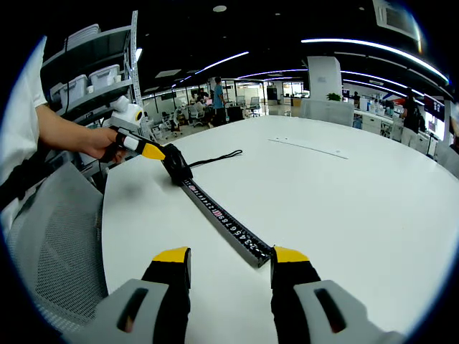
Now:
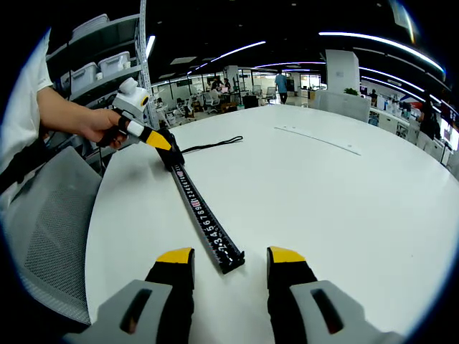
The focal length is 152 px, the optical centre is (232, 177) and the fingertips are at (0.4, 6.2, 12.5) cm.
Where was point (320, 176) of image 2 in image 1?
[318, 181]
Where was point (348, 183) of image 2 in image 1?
[341, 185]
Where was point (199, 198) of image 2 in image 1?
[217, 208]
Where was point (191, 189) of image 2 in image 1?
[208, 201]
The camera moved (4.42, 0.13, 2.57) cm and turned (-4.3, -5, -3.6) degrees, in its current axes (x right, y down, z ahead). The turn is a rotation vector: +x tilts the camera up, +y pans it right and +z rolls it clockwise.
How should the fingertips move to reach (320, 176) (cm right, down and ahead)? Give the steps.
In image 1: (318, 181)
Lens distortion: too large to triangulate
Estimated depth ≈ 23.3 cm
Right of the camera ≈ 15.5 cm
Down from the camera ≈ -0.2 cm
From the fingertips = (right, down, depth) - fingertips = (15.5, -0.2, 23.3) - (0.4, 6.2, 12.5) = (15.1, -6.4, 10.8) cm
Between the fingers? no
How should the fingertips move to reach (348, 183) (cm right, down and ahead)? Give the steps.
In image 1: (341, 185)
Lens distortion: too large to triangulate
Estimated depth ≈ 20.5 cm
Right of the camera ≈ 19.9 cm
Down from the camera ≈ 1.0 cm
From the fingertips = (right, down, depth) - fingertips = (19.9, 1.0, 20.5) - (0.4, 6.2, 12.5) = (19.5, -5.2, 8.0) cm
Between the fingers? no
